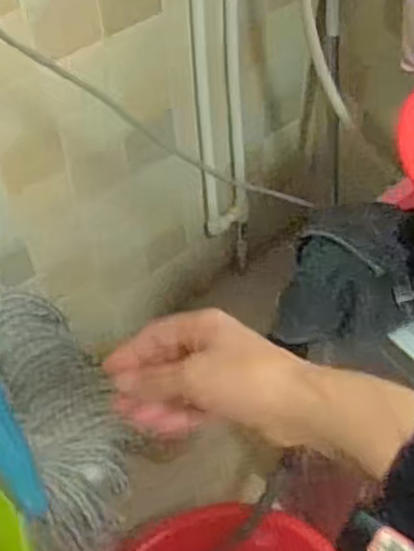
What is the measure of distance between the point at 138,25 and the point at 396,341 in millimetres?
636

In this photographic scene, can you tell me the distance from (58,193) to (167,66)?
27.2cm

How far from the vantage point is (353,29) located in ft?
4.069

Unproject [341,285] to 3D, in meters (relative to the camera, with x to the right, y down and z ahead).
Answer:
(0.132, 0.010, 0.718)

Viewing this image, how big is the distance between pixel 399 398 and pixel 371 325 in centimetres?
30.6

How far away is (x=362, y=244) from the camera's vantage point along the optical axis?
0.718m

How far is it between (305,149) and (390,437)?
132.0 cm

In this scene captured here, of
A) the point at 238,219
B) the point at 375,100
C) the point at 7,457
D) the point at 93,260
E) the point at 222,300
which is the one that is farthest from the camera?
the point at 222,300

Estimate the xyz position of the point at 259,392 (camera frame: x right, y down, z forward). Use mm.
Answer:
(30, 65, 418)

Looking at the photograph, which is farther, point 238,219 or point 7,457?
point 238,219

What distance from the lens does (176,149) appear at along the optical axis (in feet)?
4.387

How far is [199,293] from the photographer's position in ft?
5.793

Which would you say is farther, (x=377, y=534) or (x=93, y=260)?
(x=93, y=260)

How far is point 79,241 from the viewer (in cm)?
136.8

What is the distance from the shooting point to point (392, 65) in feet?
3.896

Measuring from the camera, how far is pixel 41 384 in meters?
1.124

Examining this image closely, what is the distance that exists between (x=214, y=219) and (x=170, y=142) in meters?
0.279

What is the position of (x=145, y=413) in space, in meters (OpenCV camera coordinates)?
(-0.041, 0.093, 0.523)

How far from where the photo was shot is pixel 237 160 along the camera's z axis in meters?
1.465

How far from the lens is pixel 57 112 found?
1.105m

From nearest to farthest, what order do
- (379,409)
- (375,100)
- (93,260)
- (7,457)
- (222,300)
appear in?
1. (379,409)
2. (7,457)
3. (375,100)
4. (93,260)
5. (222,300)

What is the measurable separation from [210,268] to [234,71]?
22.12 inches

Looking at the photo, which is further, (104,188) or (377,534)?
(104,188)
